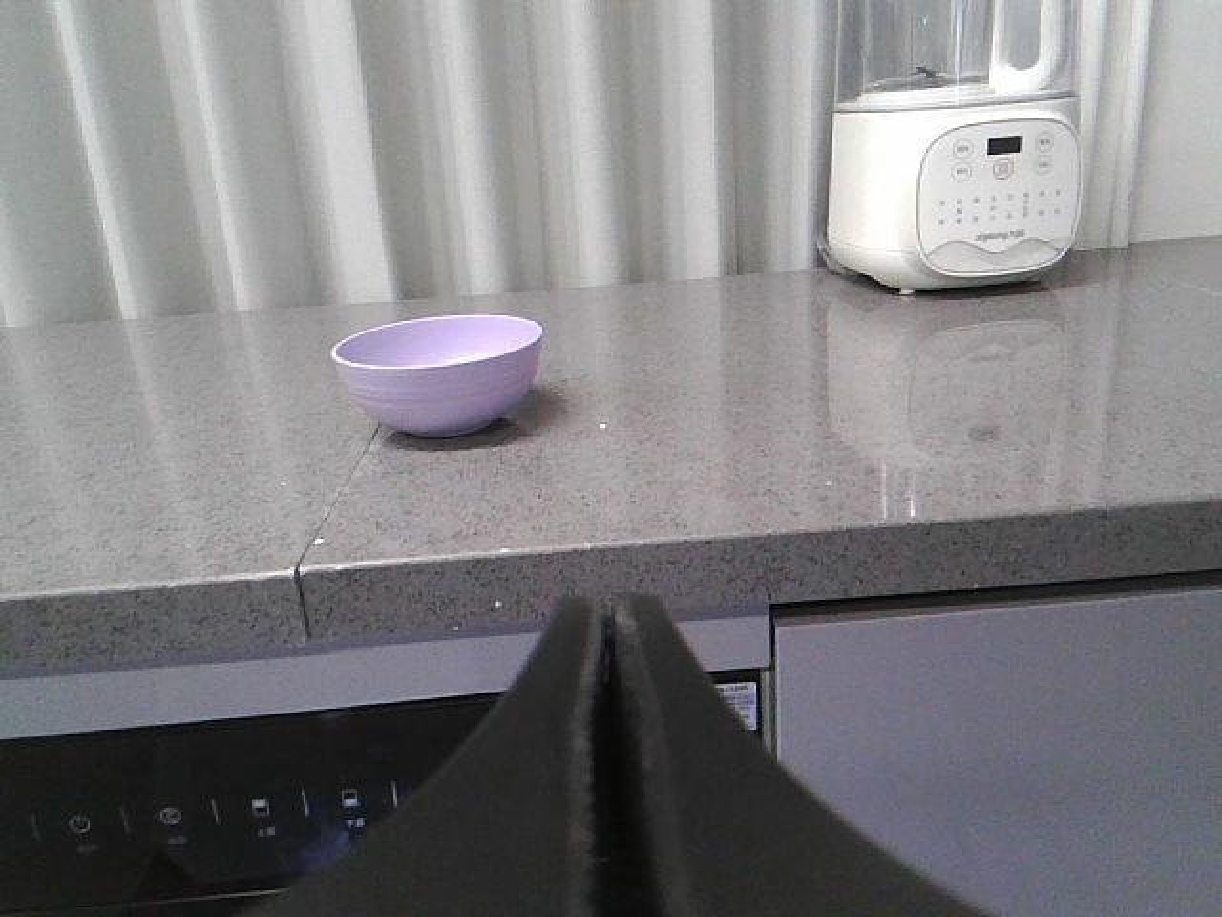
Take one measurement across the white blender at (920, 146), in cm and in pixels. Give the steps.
Physical size ≈ 21.9 cm
Edge pixels: (833, 146), (1077, 146)
Size in the image = 1077 − 833 = 244 px
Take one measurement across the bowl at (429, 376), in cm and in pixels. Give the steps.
Physical size ≈ 11.9 cm
Edge pixels: (340, 376), (533, 376)
Size in the image = 533 − 340 = 193 px
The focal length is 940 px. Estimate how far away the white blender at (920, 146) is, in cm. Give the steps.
Distance = focal length × physical size ÷ size in the image = 940 × 21.9 ÷ 244 = 84.4 cm
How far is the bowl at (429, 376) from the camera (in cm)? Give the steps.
Distance = focal length × physical size ÷ size in the image = 940 × 11.9 ÷ 193 = 58.0 cm
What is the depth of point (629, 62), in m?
1.019
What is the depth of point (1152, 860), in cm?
55.1
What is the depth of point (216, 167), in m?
1.012
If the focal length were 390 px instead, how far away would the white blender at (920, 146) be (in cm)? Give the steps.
Distance = focal length × physical size ÷ size in the image = 390 × 21.9 ÷ 244 = 35.0 cm
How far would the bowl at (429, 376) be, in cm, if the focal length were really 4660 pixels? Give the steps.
Distance = focal length × physical size ÷ size in the image = 4660 × 11.9 ÷ 193 = 287.3 cm
